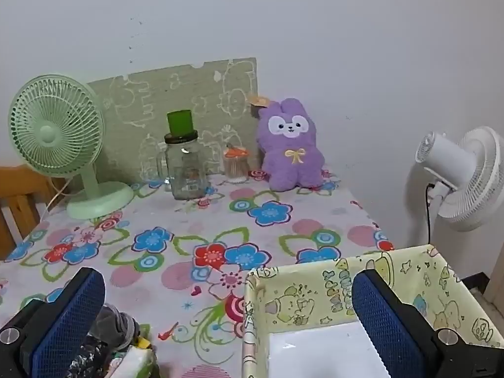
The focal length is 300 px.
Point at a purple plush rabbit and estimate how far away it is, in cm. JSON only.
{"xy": [293, 162], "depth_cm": 63.1}
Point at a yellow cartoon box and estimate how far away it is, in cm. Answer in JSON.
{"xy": [287, 300], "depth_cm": 27.6}
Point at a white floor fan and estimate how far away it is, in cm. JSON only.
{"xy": [473, 171], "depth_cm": 57.5}
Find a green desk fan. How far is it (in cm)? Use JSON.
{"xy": [55, 118], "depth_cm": 49.9}
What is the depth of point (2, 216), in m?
0.82
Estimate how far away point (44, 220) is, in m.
0.64
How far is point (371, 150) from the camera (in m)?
0.78
